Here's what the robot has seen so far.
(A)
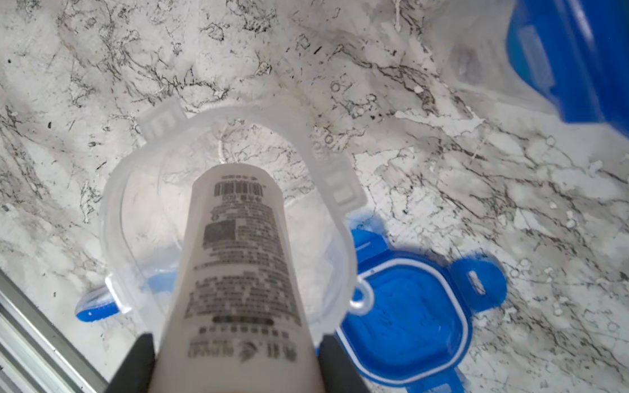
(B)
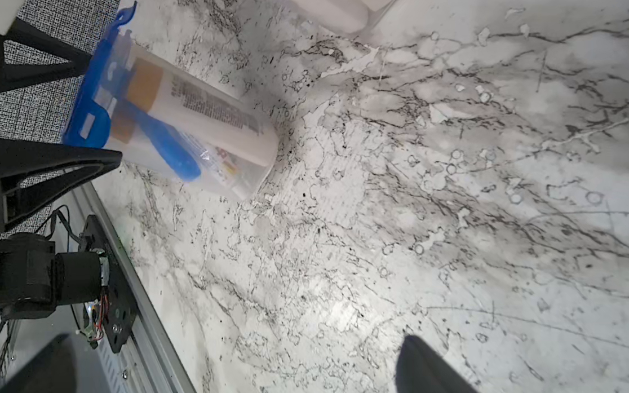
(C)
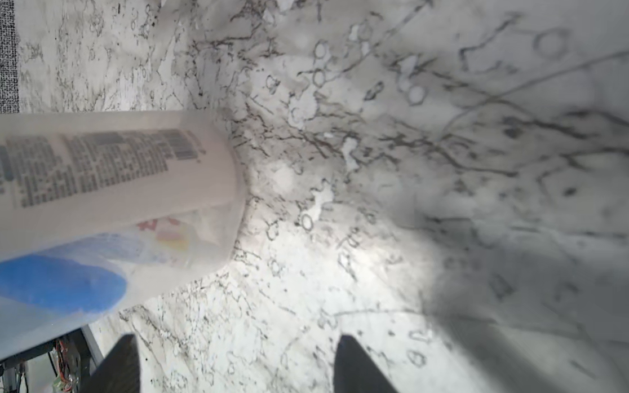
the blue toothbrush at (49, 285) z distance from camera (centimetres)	10.1
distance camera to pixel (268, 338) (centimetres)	16.4
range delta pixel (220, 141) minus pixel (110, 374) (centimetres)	7.9
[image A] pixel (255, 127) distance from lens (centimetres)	24.2
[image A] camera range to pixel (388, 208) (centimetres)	25.8
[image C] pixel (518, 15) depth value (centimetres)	8.8
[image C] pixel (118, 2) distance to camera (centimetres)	21.9
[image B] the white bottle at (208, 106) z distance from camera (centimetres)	25.0
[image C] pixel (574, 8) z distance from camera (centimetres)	8.3
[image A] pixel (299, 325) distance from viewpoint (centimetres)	10.1
